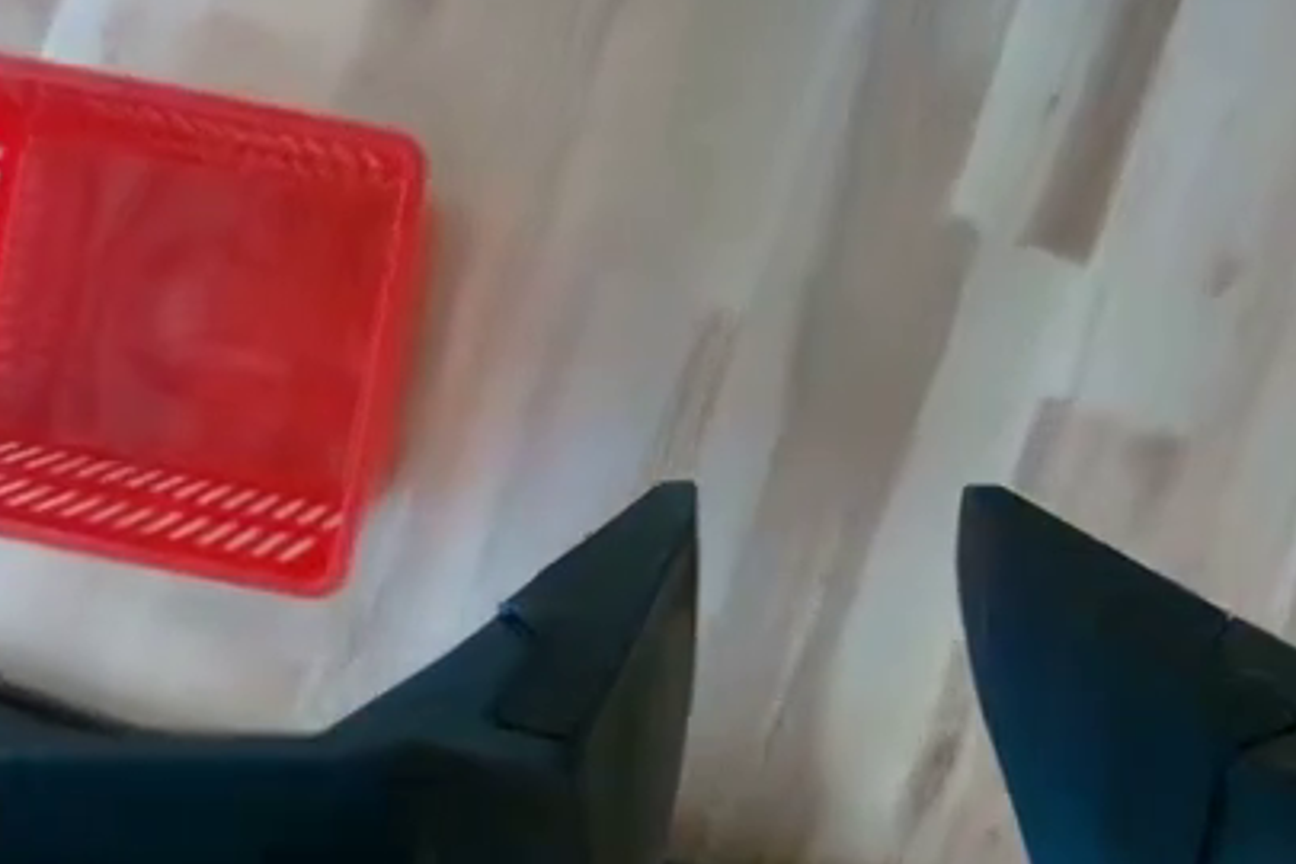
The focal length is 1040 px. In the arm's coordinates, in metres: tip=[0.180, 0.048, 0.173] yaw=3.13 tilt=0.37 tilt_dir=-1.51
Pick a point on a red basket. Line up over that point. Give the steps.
Red basket: at (100, 260)
Spot straight below the gripper: (807, 433)
Gap right in the picture: about -0.208 m
Gap up in the picture: about 0.051 m
Picture right, in the arm's axes = (cos(yaw), sin(yaw)) = (cos(3.13), sin(3.13)) = (-1.000, 0.012)
Picture up, in the arm's axes = (-sin(yaw), cos(yaw)) = (-0.012, -1.000)
Move = gap right * picture right + gap up * picture up = -0.208 * (-1.000, 0.012) + 0.051 * (-0.012, -1.000) = (0.207, -0.053) m
Target = tip + move = (0.180, 0.048) + (0.207, -0.053) = (0.387, -0.005) m
Distance to move = sqrt(0.207^2 + (-0.053)^2) = 0.214 m
Lined up before moving (within 0.02 m)? 0.214 >= 0.02, so no
